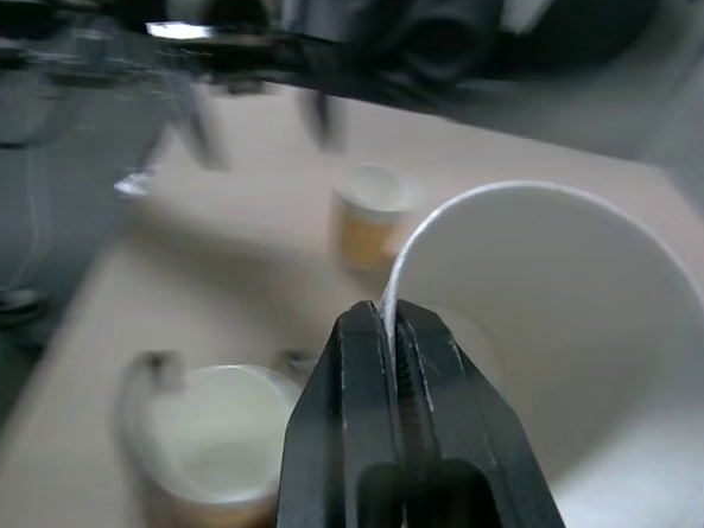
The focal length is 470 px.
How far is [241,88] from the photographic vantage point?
28.5 cm

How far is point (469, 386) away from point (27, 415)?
0.328 metres

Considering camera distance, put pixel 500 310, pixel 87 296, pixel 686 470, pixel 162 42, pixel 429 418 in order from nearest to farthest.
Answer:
1. pixel 429 418
2. pixel 686 470
3. pixel 500 310
4. pixel 162 42
5. pixel 87 296

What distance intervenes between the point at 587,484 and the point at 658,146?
98.5cm

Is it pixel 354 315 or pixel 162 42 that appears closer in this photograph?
pixel 354 315

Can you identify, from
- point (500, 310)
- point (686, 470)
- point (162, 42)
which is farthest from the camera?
point (162, 42)

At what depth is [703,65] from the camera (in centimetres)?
84.1

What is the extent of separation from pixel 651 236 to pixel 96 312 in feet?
1.203

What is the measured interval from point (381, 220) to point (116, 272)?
8.98 inches

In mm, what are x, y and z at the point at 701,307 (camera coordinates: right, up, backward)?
(73, -9, -99)

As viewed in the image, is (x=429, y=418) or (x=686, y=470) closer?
(x=429, y=418)

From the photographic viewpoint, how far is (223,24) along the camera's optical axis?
0.263m

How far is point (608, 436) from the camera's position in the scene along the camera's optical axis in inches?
4.52

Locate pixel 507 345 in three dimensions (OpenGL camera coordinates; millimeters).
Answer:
(49, -26, -148)

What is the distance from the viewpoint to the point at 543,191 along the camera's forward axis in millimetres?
98

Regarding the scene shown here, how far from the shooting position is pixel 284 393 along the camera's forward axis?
0.231m

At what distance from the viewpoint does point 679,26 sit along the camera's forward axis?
33.49 inches

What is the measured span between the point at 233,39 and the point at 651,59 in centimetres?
91.1

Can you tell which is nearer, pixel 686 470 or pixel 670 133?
pixel 686 470

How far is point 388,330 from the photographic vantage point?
8.0 centimetres

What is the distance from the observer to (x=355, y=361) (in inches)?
2.79

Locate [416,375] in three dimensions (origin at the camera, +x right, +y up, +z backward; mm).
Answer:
(9, -16, -69)
